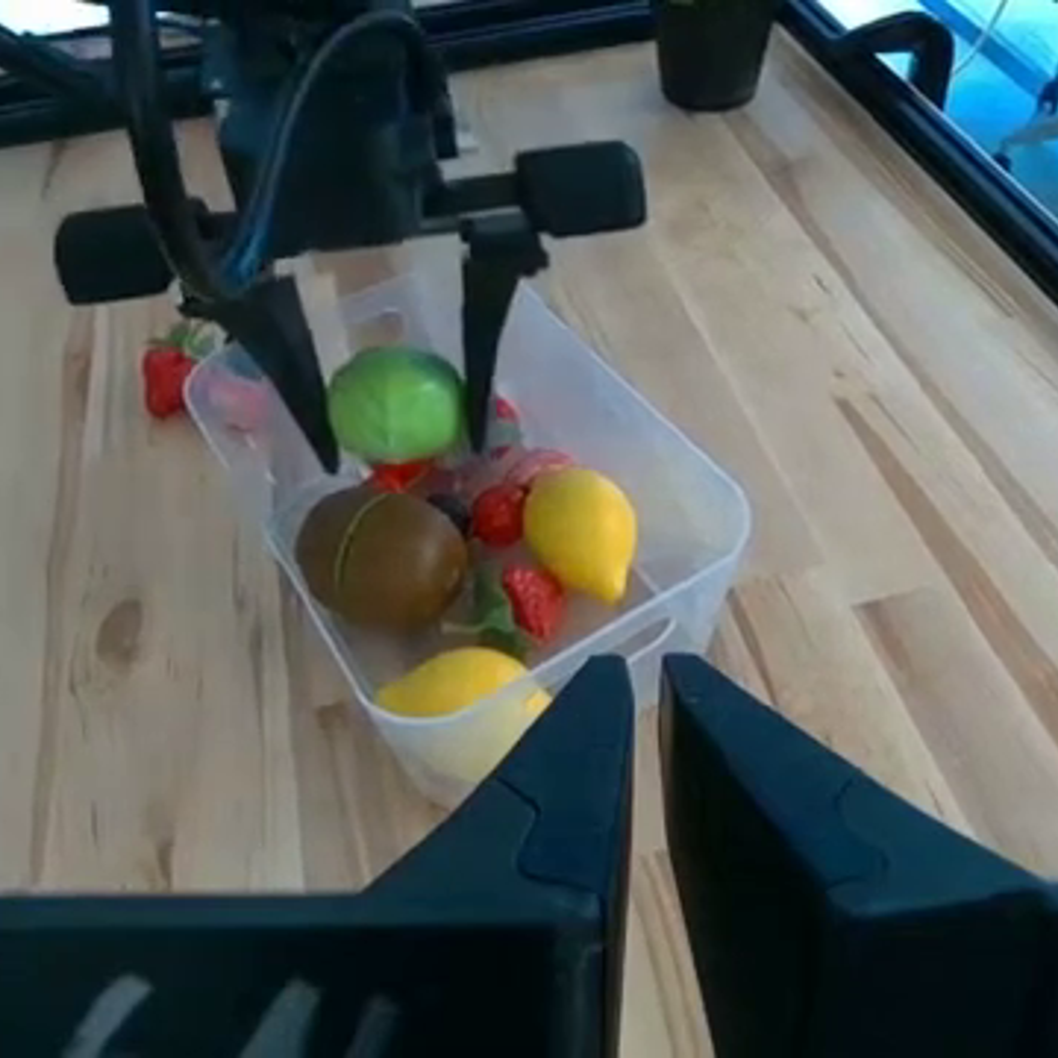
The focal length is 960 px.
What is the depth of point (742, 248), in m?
0.54
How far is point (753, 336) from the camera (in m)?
0.49
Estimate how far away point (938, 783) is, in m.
0.34
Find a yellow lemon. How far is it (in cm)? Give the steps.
Pixel: (580, 515)
Opposite edges: (524, 508), (634, 549)
Apparent size = sqrt((634 - 524)^2 + (549 - 508)^2) = 117 px
Real size: about 4.2 cm
Distance from the camera = focal length * real size / apparent size = 960 * 4.2 / 117 = 34.5 cm
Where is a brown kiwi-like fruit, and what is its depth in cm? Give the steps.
Pixel: (377, 545)
Opposite edges: (297, 539), (463, 578)
Apparent size = sqrt((463 - 297)^2 + (578 - 539)^2) = 171 px
Real size: about 6.8 cm
Distance from the camera = focal length * real size / apparent size = 960 * 6.8 / 171 = 38.2 cm
